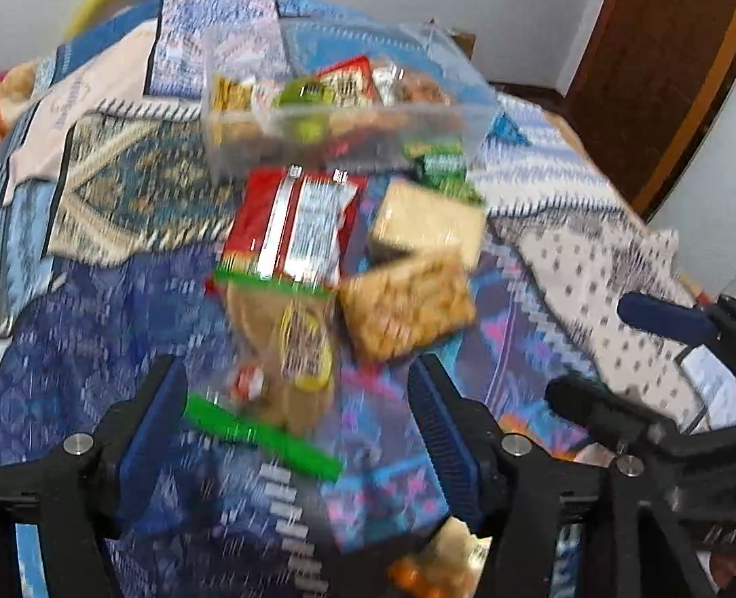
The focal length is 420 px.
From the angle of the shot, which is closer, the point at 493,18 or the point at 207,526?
the point at 207,526

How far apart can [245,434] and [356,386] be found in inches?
2.96

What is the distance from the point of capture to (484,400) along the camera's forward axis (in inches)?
9.29

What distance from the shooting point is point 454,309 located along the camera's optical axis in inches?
9.54

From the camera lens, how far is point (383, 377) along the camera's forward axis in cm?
24.1

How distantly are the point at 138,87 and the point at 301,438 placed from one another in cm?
38.2

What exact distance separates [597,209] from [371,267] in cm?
28.2

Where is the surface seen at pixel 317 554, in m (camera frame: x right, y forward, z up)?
(-0.019, 0.171, -0.123)

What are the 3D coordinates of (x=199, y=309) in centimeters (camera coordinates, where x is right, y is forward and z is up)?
(-10.4, 24.5, -0.8)

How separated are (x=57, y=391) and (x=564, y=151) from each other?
570 mm

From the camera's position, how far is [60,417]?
0.193m

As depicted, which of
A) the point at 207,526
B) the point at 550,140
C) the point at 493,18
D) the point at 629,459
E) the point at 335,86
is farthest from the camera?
the point at 493,18

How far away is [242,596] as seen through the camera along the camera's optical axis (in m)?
0.154

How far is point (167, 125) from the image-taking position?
1.172ft

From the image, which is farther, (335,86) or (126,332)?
(335,86)

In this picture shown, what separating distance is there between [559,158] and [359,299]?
14.19 inches

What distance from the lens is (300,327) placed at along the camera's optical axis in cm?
20.6

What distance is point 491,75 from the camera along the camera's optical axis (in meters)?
1.768

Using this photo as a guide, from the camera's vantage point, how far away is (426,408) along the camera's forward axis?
0.344 ft

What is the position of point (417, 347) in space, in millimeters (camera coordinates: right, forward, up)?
(31, 251, -29)

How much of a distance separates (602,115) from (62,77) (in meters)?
2.246

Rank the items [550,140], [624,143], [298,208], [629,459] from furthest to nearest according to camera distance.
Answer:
1. [624,143]
2. [550,140]
3. [298,208]
4. [629,459]

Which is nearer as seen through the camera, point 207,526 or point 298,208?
point 207,526
